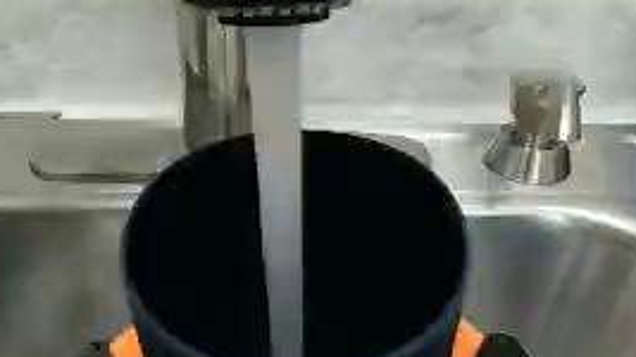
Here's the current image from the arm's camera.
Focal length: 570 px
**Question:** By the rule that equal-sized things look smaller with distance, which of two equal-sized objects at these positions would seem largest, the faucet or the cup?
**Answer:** the cup

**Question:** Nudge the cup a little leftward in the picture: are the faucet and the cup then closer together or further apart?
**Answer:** further apart

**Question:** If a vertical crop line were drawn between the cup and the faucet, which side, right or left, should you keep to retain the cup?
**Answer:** left

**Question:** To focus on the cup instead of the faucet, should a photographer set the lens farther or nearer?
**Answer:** nearer

